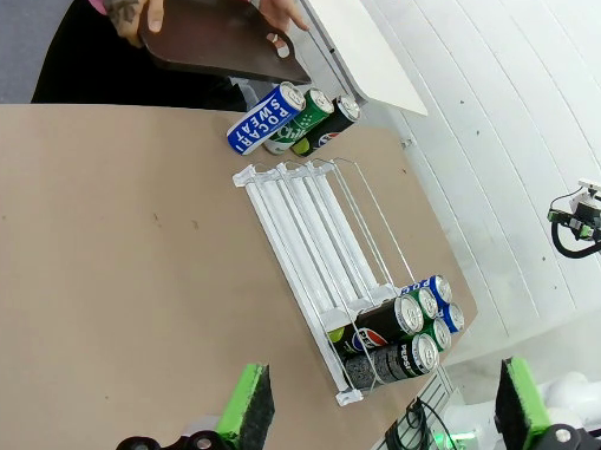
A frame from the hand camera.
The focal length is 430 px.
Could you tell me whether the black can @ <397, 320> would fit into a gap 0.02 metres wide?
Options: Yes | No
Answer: No
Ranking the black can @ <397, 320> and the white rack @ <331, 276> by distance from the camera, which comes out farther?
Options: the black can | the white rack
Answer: the white rack
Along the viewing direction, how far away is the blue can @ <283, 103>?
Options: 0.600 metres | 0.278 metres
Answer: 0.600 metres
